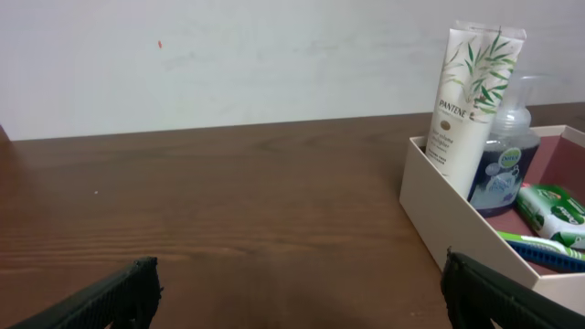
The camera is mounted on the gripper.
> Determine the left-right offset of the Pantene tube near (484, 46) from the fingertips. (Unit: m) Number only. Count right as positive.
+0.153
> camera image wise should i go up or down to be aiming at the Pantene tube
up
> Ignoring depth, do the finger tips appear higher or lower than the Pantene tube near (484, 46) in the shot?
lower
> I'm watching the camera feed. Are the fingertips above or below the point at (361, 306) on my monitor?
above
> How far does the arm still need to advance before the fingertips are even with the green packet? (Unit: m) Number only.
0.180
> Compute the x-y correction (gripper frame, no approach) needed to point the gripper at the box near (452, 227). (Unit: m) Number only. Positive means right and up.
(+0.139, -0.090)
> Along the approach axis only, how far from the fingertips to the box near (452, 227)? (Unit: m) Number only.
0.138
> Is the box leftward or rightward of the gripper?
right
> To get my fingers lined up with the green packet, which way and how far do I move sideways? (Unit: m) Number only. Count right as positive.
+0.267
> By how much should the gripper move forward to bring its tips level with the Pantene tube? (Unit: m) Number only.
0.183
